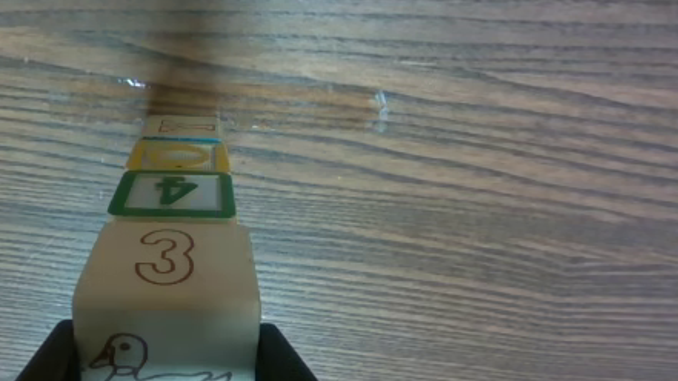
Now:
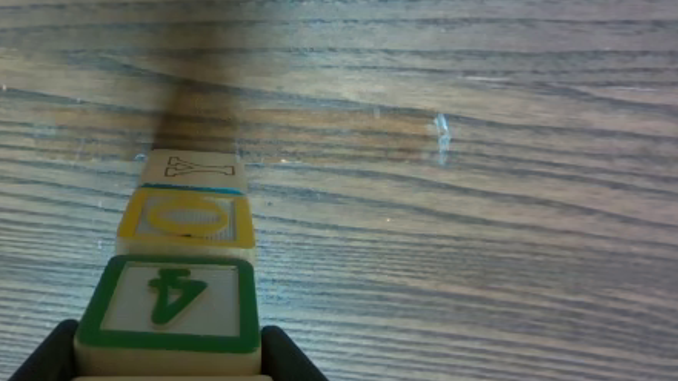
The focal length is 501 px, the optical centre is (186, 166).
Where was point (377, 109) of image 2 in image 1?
[330, 86]
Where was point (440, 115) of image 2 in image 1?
[380, 92]
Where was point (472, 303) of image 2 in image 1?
[407, 249]
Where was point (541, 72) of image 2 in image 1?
[459, 60]
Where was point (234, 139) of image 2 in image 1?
[215, 107]
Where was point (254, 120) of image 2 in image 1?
[232, 92]
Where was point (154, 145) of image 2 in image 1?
[149, 111]
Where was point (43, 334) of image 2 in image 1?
[49, 273]
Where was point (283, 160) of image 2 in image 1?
[255, 126]
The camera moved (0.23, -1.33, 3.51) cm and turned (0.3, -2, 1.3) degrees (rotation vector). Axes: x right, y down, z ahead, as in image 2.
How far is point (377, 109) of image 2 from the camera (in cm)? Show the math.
Match in image 1: (330, 86)
Lens distortion: small
Without the rotation = (330, 86) rotated by (-0.3, 2, -1.3) degrees = (347, 84)
Parallax in x = 347 - 377 = -30 px
Pixels from centre = 347 - 186 = 161 px
Depth = (focal length × move right - pixels from centre × move ahead) / parallax = (501 × 0.23 - 161 × 3.51) / (-30) = (115.23 - 565.11) / (-30) = -449.88 / (-30) = 15.0 cm
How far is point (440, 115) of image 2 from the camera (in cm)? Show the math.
Match in image 1: (380, 92)
Lens distortion: small
Without the rotation = (380, 92) rotated by (-0.3, 2, -1.3) degrees = (398, 89)
Parallax in x = 398 - 440 = -42 px
Pixels from centre = 398 - 186 = 212 px
Depth = (focal length × move right - pixels from centre × move ahead) / parallax = (501 × 0.23 - 212 × 3.51) / (-42) = (115.23 - 744.12) / (-42) = -628.89 / (-42) = 15.0 cm
